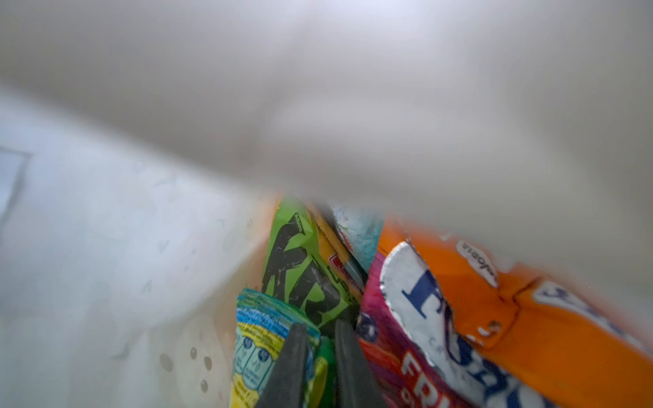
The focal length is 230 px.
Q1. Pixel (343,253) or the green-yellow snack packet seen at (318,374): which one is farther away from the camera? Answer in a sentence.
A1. Pixel (343,253), it's more distant.

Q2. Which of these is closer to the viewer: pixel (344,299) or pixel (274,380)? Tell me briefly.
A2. Pixel (274,380), it seems.

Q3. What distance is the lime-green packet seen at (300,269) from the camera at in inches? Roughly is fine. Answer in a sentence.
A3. That's 5 inches.

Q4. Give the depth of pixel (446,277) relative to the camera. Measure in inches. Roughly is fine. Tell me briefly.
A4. Around 3 inches.

